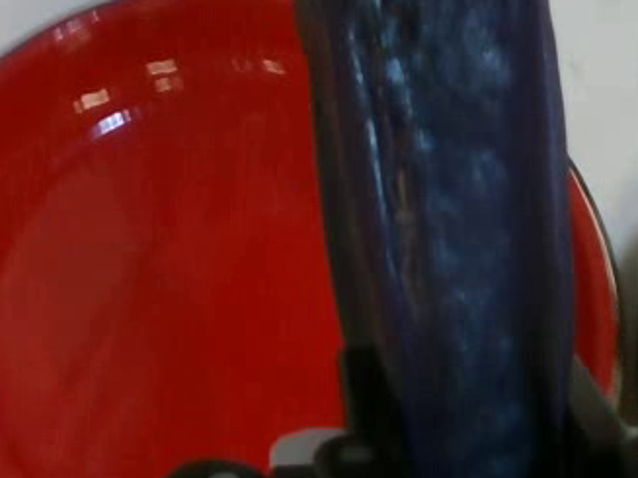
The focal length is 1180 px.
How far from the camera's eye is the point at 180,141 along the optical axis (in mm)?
422

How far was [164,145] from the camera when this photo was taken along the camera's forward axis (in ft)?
1.380

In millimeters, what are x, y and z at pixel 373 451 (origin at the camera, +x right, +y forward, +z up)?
(6, 134, -24)

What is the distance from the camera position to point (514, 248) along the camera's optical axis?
0.505 ft

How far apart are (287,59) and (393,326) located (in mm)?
289

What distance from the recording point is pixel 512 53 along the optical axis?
152 millimetres

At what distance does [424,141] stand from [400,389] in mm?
32

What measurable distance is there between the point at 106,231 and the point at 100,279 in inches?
0.71

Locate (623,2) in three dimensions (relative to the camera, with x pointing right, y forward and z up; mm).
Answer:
(118, 469, 92)

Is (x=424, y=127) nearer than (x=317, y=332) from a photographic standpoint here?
Yes

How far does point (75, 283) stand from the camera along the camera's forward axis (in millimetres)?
401

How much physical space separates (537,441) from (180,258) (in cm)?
26.3

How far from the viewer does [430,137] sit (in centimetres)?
15.0

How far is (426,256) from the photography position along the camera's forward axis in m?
0.151

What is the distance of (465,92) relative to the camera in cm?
15.0

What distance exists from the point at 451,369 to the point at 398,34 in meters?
0.043

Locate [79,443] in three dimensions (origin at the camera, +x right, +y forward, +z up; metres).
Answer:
(-0.078, 0.380, -0.066)

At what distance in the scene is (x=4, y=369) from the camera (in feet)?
1.268

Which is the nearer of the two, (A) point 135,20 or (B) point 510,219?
(B) point 510,219

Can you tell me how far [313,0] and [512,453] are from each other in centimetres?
6.4

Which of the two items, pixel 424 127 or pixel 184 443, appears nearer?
pixel 424 127
